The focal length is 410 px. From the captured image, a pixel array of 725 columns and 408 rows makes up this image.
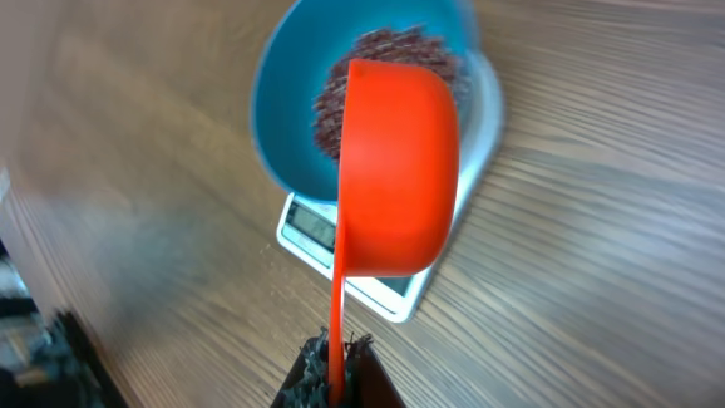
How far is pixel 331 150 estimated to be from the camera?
12.78 inches

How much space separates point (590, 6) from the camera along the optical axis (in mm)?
295

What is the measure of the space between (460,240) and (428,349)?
88mm

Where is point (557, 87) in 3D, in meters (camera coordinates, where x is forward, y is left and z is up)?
(0.298, -0.140, 0.084)

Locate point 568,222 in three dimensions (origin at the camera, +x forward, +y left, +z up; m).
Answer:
(0.280, -0.140, -0.013)

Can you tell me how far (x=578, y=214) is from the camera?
0.910 ft

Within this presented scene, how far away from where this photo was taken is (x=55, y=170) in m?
0.699

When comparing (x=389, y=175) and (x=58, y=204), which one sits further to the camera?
(x=58, y=204)

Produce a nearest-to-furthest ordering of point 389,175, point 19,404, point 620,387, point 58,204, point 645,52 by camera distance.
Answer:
1. point 389,175
2. point 620,387
3. point 645,52
4. point 19,404
5. point 58,204

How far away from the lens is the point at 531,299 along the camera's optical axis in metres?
0.283

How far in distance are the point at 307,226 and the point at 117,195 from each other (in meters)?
0.376

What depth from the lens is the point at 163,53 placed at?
1.894ft

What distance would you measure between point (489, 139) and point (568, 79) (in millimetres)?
71

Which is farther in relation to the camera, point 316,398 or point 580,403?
point 580,403

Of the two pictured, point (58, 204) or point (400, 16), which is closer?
point (400, 16)

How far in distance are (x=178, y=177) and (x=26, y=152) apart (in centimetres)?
51.4

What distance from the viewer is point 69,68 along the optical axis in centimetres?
73.6

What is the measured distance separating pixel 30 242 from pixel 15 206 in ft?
0.398

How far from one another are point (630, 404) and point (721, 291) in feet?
0.274

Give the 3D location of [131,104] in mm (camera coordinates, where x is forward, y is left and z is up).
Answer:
(599, 349, 149)

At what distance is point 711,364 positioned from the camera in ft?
0.761

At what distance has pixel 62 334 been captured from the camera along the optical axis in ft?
1.804

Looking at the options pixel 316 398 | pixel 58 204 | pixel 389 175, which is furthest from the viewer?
pixel 58 204
